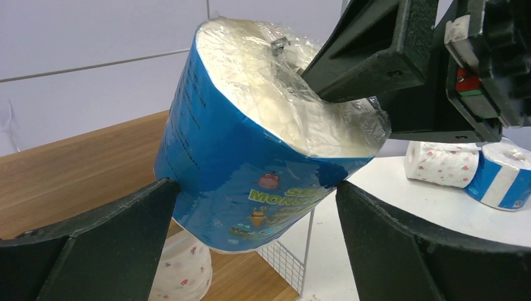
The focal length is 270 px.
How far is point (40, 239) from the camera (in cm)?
6.4
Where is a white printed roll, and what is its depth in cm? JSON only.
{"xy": [498, 187], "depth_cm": 54.2}
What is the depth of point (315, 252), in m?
0.467
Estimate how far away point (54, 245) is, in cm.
6.5
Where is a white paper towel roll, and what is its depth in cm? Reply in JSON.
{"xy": [439, 163], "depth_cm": 57.8}
